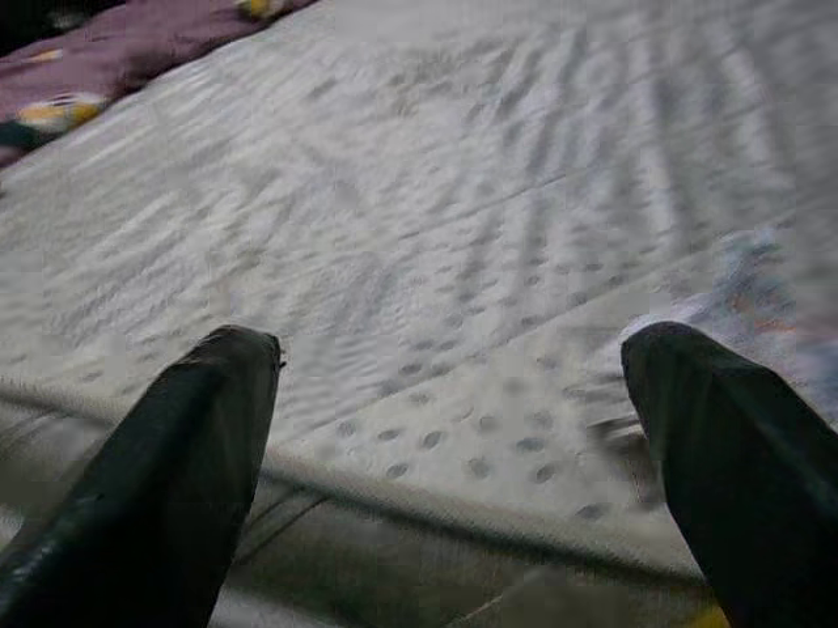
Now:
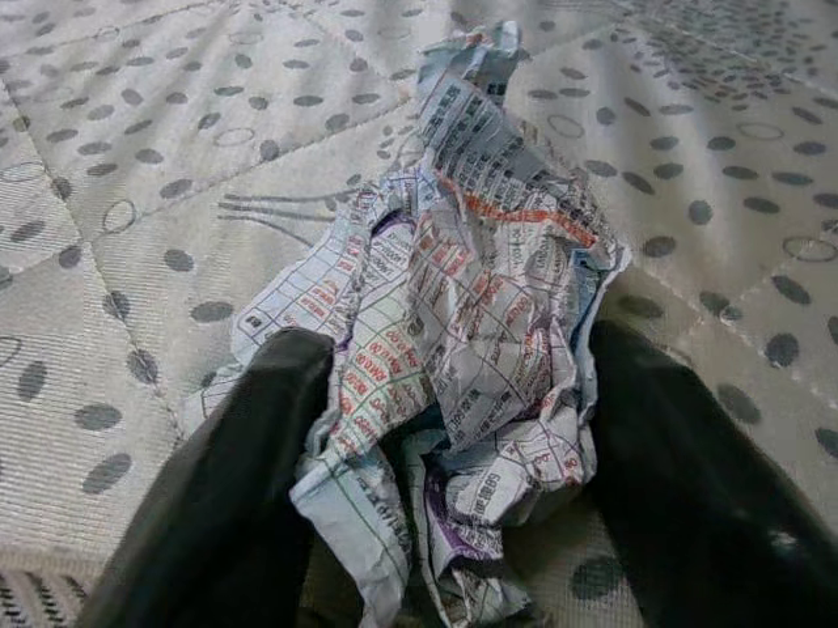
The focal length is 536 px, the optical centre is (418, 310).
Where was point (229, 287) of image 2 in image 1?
[585, 371]
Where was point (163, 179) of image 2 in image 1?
[523, 314]
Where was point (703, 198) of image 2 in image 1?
out of view
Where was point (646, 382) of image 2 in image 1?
on the gripper
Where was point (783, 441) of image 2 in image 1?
out of view
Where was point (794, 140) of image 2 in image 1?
out of view
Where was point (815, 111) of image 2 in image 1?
out of view
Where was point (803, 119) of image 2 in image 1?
out of view
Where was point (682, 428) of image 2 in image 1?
on the gripper
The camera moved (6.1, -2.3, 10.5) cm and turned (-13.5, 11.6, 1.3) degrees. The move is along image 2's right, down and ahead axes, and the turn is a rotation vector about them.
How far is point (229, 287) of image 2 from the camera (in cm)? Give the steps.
Same point in image 1: (585, 371)
Lens distortion: small
Without the rotation = (585, 371) rotated by (13.5, -11.6, -1.3) degrees = (471, 241)
Disparity in x = 471 − 229 = 242 px
Pixels from centre = 471 − 418 = 53 px
Depth = (focal length × move right − pixels from centre × move ahead) / disparity = (536 × 6.1 − 53 × 10.5) / 242 = (3269.6 − 556.5) / 242 = 2713.1 / 242 = 11.2 cm
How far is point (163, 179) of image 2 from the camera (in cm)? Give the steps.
Same point in image 1: (523, 314)
Lens distortion: small
Without the rotation = (523, 314) rotated by (13.5, -11.6, -1.3) degrees = (413, 185)
Disparity in x = 413 − 163 = 250 px
Pixels from centre = 413 − 418 = -5 px
Depth = (focal length × move right − pixels from centre × move ahead) / disparity = (536 × 6.1 − (-5) × 10.5) / 250 = (3269.6 − (-52.5)) / 250 = 3322.1 / 250 = 13.3 cm
